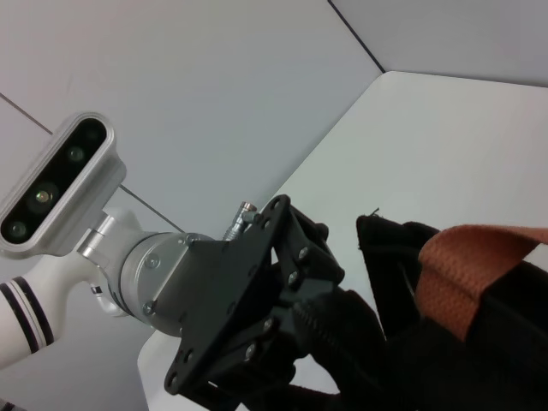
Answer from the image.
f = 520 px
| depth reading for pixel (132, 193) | 0.760m |
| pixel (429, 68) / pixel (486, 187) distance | 0.264m |
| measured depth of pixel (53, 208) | 0.290m |
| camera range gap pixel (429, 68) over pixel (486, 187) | 0.199m |
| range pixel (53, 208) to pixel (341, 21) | 0.609m |
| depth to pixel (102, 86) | 0.690m |
